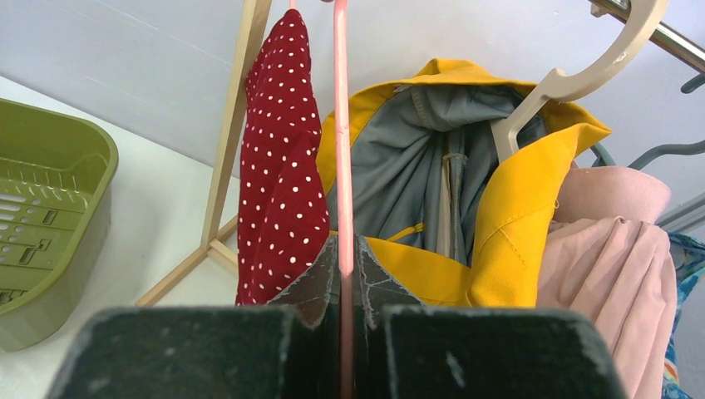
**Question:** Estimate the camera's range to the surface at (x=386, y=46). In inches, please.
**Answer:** Its depth is about 19 inches.

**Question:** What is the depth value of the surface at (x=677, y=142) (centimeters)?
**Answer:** Roughly 51 centimeters.

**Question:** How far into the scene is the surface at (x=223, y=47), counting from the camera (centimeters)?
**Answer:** Close to 54 centimeters.

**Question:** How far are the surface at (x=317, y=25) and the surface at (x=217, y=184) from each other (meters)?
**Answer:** Estimated: 0.26 meters.

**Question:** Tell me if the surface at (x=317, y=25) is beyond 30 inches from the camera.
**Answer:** No.

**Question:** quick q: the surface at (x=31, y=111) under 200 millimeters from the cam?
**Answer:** No.

